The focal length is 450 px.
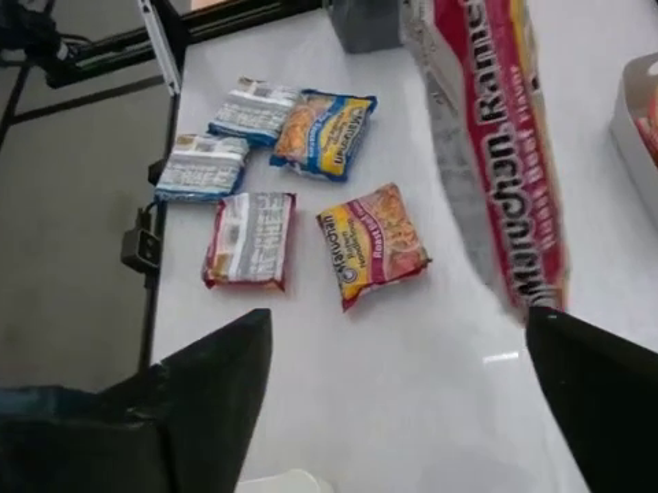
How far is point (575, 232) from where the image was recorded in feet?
1.537

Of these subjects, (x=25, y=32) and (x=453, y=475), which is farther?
(x=25, y=32)

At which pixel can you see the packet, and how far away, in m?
(491, 151), 0.118 m

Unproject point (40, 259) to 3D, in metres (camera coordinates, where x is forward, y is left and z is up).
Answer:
(1.798, 1.134, -0.052)

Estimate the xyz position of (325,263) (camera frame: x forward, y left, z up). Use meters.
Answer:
(0.538, 0.003, -0.021)

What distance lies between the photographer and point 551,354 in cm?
9.1

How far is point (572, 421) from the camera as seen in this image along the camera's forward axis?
0.275 feet

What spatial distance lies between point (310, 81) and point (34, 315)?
5.034ft

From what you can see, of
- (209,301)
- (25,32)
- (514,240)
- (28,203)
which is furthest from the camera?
(28,203)

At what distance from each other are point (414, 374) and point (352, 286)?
11.2 centimetres

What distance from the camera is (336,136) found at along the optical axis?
0.577 metres

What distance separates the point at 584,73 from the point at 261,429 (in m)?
0.586

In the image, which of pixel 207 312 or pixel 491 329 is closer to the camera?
pixel 491 329

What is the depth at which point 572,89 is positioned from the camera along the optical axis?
0.544m

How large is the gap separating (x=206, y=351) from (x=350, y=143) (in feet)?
1.700

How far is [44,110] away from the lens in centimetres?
224.3

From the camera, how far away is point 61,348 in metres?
1.576

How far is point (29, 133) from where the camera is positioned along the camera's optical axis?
2195 mm
